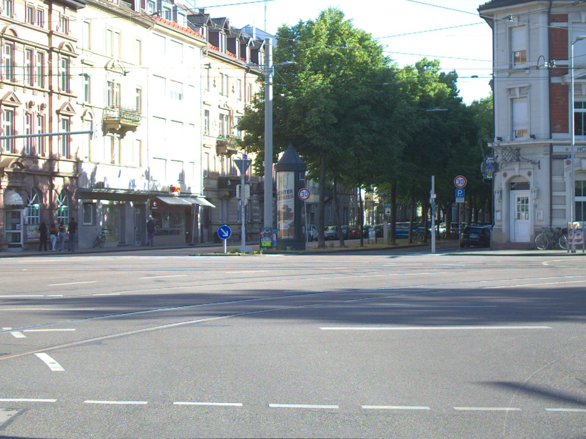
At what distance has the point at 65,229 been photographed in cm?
6878

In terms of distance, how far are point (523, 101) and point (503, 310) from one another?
40.7m

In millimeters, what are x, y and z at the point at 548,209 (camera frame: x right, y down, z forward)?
(11493, -427, 56681)

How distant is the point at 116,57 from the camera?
78.9m

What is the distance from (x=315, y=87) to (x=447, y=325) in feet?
165

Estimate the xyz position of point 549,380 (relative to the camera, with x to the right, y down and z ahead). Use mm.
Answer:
(2284, 1425, 11233)

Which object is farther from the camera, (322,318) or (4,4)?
(4,4)

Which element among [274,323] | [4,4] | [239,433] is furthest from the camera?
[4,4]

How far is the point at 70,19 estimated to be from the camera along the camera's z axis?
72.8 meters

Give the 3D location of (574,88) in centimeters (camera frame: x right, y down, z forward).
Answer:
(1261, -583, 5641)

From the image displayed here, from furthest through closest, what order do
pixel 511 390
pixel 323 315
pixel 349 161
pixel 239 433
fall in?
pixel 349 161 > pixel 323 315 > pixel 511 390 > pixel 239 433

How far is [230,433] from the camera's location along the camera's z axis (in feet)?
27.2

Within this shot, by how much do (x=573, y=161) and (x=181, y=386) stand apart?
4809cm

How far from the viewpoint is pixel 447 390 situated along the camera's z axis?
34.5ft

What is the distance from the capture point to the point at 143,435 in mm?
8195

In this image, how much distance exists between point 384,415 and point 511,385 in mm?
2106

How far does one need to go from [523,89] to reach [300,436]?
51.3m

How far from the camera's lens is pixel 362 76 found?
7091 centimetres

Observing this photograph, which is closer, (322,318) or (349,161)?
(322,318)

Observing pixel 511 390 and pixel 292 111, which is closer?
pixel 511 390

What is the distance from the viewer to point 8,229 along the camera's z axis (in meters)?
65.9

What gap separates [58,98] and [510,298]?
5415cm

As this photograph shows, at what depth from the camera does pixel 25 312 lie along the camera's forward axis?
57.3 ft
